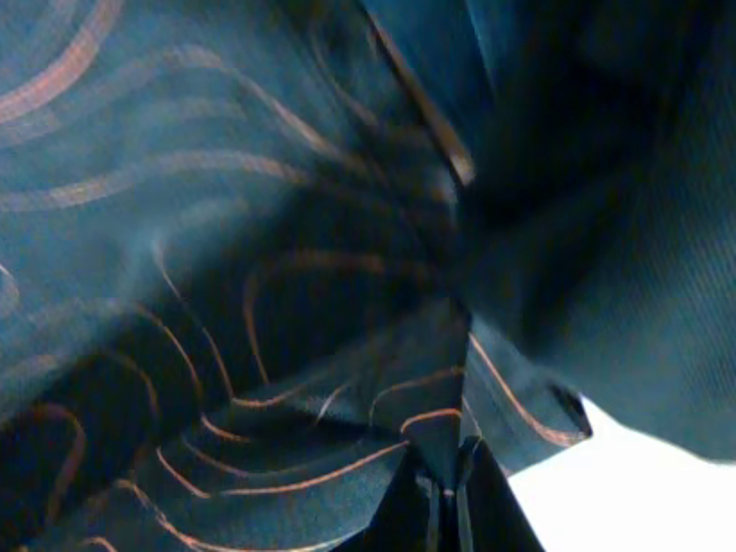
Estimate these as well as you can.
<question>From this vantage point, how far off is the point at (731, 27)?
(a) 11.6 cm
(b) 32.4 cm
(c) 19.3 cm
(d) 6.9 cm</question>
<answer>d</answer>
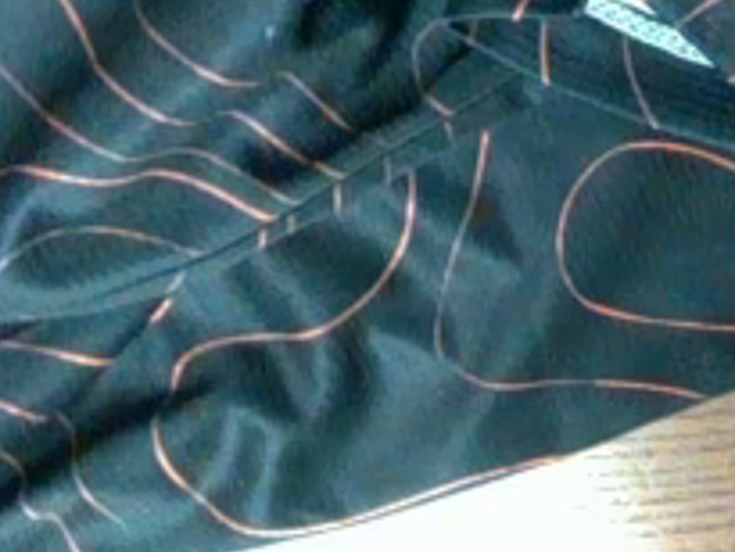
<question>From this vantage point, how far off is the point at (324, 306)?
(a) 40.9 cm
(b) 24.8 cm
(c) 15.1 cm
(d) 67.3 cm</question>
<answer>b</answer>
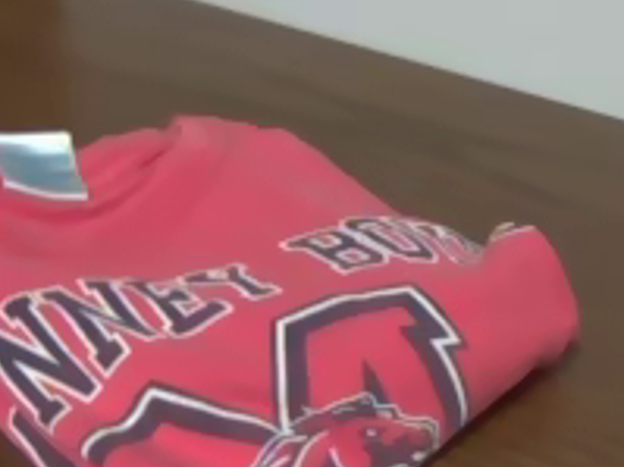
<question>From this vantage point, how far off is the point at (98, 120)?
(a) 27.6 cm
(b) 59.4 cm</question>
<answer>b</answer>
